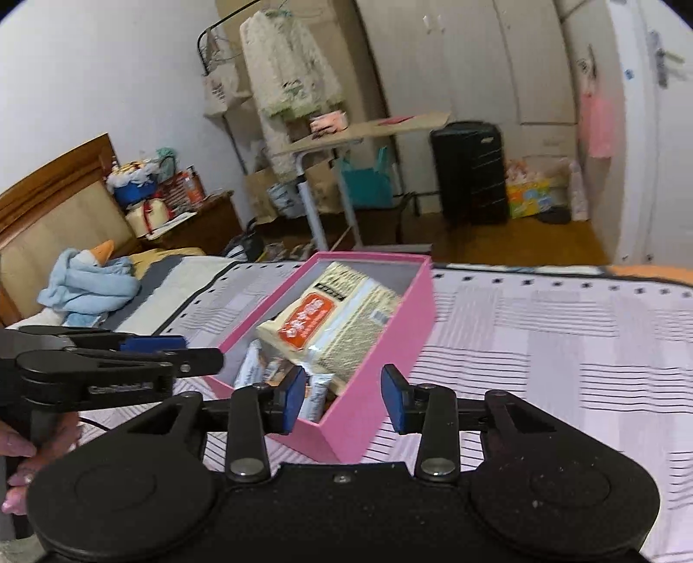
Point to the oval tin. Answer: The camera can't see the oval tin from here.
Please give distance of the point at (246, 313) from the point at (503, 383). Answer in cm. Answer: 48.7cm.
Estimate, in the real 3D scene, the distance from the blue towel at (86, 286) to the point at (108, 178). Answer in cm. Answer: 58.6cm.
